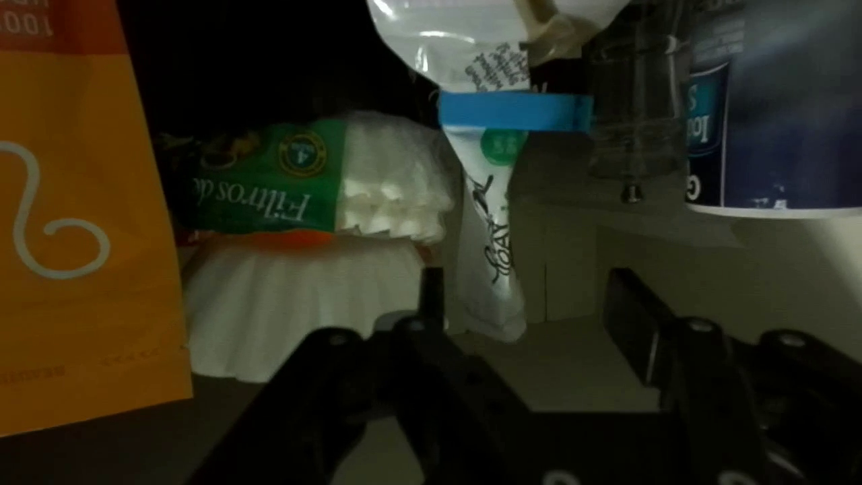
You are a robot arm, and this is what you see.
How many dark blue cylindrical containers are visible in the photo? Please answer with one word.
One
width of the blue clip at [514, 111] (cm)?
1.5
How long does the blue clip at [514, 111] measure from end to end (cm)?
6.3
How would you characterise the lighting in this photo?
Dim, with deep shadows
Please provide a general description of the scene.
The photo shows the inside of what appears to be a cupboard or shelf, with packaged goods whose printed text appears upside down. An orange package is on the left, white paper filters with green packaging are beside it, a white bag closed with a blue clip is near the centre, and a clear container and a dark blue container are on the right. Black gripper parts are visible along the lower edge.
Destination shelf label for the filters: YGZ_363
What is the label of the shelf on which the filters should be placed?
YGZ_363
